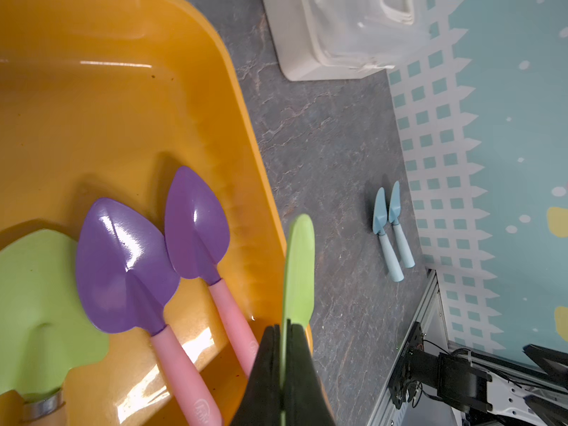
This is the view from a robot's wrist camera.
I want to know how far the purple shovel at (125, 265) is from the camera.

Around 198 mm.

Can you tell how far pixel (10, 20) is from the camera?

I'd say 135 mm.

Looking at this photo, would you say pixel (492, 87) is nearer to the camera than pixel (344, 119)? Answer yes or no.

no

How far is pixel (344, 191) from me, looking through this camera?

446 mm or so.

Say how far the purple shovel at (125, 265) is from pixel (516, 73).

Roughly 782 mm.

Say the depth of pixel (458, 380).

The camera is 494 mm from pixel (458, 380).

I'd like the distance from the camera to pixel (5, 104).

Pixel (5, 104) sits about 155 mm away.

